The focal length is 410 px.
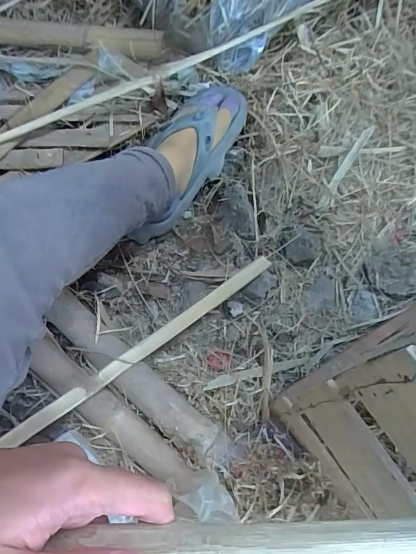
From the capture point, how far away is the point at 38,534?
5.74 inches

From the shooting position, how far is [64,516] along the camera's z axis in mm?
151

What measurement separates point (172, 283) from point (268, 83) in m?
0.380

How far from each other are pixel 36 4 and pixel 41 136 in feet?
1.187

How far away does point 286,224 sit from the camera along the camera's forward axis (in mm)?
716

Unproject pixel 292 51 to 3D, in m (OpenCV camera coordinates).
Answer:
(0.136, -0.395, 0.826)

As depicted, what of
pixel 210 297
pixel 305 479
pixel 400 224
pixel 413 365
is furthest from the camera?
pixel 400 224

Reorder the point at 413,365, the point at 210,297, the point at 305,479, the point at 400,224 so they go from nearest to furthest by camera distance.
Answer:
the point at 413,365
the point at 305,479
the point at 210,297
the point at 400,224

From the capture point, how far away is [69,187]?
1.289 feet

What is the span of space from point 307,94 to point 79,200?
1.713 feet

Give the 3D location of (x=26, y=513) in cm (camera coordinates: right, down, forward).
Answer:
(-7.2, 9.4, 14.2)

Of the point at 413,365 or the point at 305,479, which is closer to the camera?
the point at 413,365

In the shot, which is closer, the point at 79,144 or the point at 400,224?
the point at 79,144

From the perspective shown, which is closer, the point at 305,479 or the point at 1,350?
the point at 1,350

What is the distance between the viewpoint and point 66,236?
0.366 metres

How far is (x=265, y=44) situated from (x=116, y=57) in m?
0.261

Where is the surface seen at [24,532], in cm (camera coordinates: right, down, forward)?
(-7.2, 10.1, 14.1)

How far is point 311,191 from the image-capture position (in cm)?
73.9

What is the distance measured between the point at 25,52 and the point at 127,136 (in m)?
0.268

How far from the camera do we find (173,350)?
0.625 m

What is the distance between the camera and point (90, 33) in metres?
0.763

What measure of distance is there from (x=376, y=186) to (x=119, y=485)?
2.327 feet

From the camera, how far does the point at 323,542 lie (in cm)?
17.2
